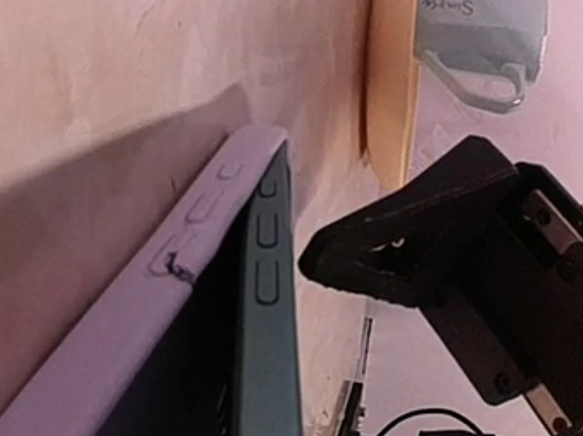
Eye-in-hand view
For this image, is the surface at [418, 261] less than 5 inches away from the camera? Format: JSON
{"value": false}

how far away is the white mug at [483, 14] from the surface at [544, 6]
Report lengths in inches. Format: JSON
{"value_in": 1.7}

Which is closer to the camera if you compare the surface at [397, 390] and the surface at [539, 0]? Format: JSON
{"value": "surface at [539, 0]"}

